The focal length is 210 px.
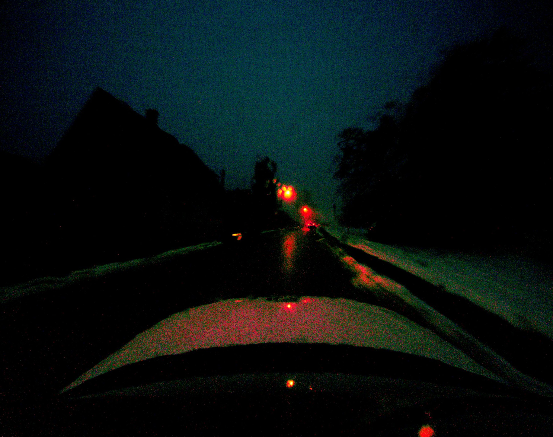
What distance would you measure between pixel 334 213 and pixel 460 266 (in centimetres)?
1191

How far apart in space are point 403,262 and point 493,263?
102 inches

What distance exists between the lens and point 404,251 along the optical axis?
7587 mm

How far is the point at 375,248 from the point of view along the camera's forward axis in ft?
27.9

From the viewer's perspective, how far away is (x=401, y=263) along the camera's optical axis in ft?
19.2

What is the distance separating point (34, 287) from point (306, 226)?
43.9 meters

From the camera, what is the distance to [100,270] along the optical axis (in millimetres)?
6136

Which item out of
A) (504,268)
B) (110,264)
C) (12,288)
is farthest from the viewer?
(110,264)

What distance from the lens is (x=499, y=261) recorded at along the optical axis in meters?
6.14

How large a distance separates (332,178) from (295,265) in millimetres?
7717

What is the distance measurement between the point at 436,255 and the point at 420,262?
1.83 m

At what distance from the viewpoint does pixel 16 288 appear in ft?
14.5

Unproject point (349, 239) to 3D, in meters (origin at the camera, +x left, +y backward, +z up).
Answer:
(-4.23, -12.72, -1.33)

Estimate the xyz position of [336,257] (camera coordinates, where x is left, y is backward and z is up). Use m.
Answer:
(-2.09, -7.65, -1.46)

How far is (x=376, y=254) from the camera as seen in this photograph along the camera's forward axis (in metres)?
7.53

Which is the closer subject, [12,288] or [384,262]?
[12,288]

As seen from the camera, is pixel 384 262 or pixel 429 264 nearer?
pixel 429 264

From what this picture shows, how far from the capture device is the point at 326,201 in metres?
17.2

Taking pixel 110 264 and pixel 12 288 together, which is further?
pixel 110 264

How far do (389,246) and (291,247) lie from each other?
15.4 feet

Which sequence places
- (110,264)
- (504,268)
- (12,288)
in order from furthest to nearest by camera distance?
(110,264) → (504,268) → (12,288)

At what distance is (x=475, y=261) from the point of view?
614 cm

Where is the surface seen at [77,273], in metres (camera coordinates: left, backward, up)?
(5.55, -5.65, -1.51)
